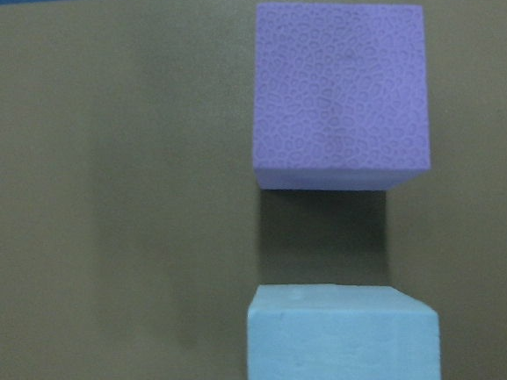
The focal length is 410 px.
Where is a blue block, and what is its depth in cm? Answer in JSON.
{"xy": [311, 332], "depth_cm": 12.8}
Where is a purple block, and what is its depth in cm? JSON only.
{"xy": [340, 101], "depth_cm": 14.0}
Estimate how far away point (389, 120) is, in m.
0.139
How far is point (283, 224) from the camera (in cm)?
19.3
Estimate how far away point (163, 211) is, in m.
0.193
